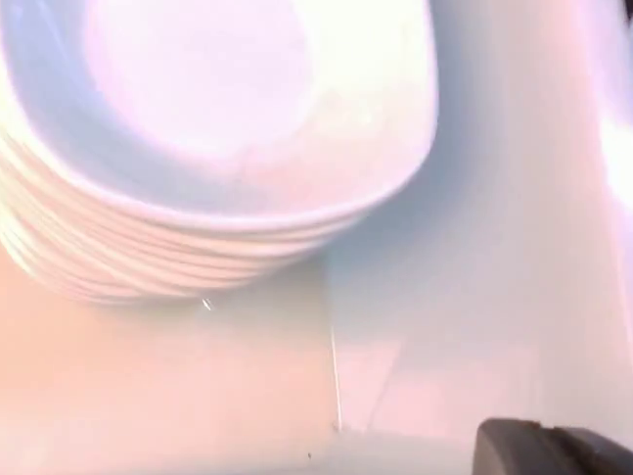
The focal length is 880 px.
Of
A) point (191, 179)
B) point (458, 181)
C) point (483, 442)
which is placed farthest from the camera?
point (458, 181)

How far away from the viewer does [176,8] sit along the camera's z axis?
22.9cm

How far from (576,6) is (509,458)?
0.180m

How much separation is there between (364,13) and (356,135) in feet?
0.129

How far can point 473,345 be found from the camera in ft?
0.913

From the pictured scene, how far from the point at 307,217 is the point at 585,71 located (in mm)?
97

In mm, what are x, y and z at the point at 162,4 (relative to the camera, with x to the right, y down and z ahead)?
(-40, -61, 228)

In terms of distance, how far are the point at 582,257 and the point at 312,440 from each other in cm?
13.8

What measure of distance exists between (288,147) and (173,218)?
41 millimetres

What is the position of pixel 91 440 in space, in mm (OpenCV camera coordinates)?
(-79, 71, 302)

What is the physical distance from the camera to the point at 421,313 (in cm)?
30.1

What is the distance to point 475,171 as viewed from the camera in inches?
11.06

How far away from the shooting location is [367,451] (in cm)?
32.4

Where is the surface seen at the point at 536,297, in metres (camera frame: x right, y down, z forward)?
(0.061, 0.017, 0.258)

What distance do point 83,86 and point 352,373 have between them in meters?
0.170

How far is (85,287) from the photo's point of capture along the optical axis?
25.1 cm

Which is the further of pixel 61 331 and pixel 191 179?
pixel 61 331

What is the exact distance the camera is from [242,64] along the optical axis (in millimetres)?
232

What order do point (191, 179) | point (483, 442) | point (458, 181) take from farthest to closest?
1. point (458, 181)
2. point (191, 179)
3. point (483, 442)

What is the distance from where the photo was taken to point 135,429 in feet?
1.013

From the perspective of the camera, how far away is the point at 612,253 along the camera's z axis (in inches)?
9.35

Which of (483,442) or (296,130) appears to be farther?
(296,130)
